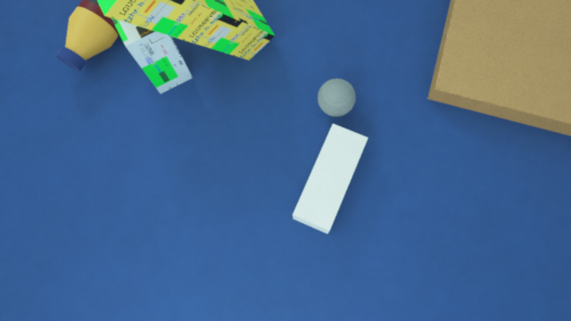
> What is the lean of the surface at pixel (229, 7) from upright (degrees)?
roughly 33 deg
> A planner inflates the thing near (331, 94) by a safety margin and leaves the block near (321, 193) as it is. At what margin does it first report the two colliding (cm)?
roughly 1.4 cm
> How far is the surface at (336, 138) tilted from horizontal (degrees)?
roughly 0 deg
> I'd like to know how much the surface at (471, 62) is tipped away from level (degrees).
roughly 0 deg
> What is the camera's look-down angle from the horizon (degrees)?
roughly 74 deg
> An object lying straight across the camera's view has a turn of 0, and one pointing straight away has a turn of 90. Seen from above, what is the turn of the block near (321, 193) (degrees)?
roughly 66 deg
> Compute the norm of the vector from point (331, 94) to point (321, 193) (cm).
roughly 10.9 cm
